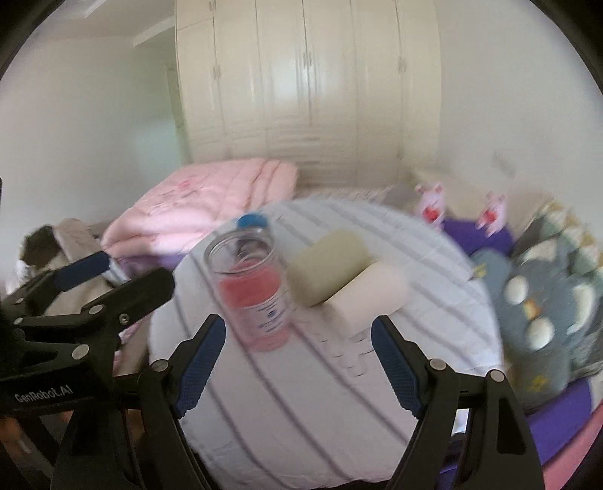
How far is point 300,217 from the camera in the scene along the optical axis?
50.5 cm

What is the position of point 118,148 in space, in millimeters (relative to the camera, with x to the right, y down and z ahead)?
(-2143, -1328, 1938)

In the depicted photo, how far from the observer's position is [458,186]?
4.255 ft

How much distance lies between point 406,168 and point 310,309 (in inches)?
80.58

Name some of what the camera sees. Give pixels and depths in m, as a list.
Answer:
- tumbler (251, 292): 0.201 m
- white cup (368, 296): 0.249 m

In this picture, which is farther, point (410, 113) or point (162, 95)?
point (162, 95)

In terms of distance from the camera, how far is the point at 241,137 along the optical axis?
185.5 cm

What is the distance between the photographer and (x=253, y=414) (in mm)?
197

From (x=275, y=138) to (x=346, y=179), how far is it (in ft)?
2.42

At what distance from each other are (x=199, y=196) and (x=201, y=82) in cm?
141.3

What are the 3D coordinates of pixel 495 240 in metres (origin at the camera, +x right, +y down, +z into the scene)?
(0.755, -0.069, 0.639)

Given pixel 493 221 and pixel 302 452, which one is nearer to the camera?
pixel 302 452

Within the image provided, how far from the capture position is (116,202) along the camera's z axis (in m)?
2.08

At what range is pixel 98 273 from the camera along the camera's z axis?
0.14m

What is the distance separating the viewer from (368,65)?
1.34 m

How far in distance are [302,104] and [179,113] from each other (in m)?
2.28

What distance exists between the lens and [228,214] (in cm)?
94.2

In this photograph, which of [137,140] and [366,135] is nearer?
[366,135]
